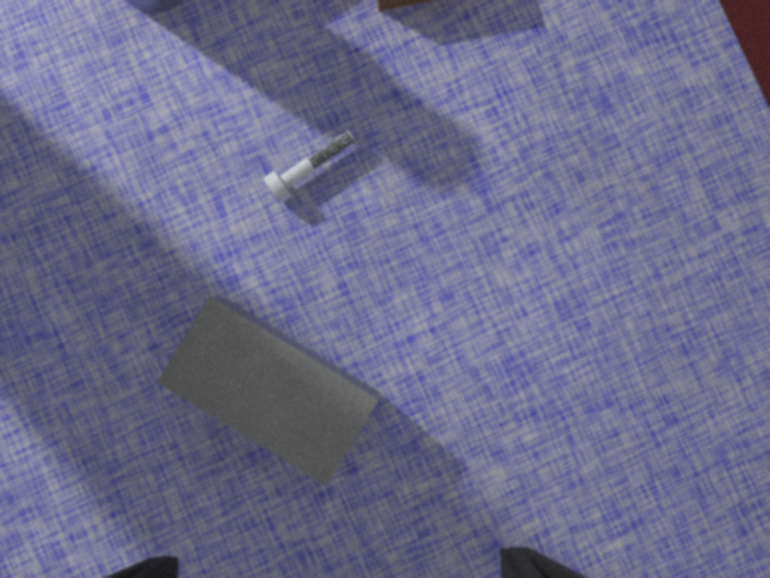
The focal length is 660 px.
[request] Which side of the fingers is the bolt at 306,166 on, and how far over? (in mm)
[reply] left: 33 mm
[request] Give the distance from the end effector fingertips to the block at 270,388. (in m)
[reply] 0.196 m
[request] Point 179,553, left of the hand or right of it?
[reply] left
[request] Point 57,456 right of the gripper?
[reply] no
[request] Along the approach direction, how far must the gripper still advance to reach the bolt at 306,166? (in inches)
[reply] 8.4 in
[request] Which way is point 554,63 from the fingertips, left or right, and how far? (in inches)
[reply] right: 3.8 in
